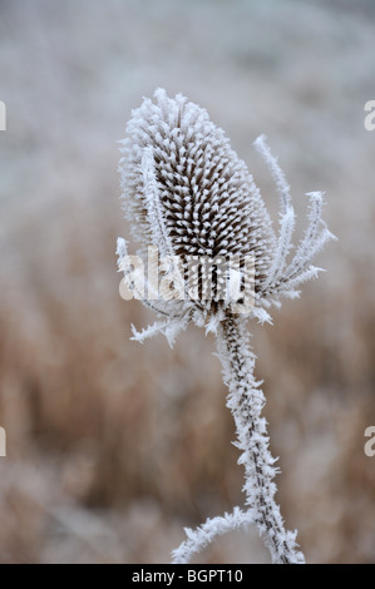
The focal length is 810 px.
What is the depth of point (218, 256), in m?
0.246
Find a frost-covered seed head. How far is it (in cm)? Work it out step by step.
Position in the image: (193, 184)
Edge pixels: (136, 109), (264, 280)
Apparent size = sqrt((264 - 136)**2 + (280 - 109)**2) = 214 px
True size ~ 6.5 cm
Distance = focal length * true size / apparent size = 810 * 6.5 / 214 = 24.6 cm
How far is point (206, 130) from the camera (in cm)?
24.8
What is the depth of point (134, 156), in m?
0.244
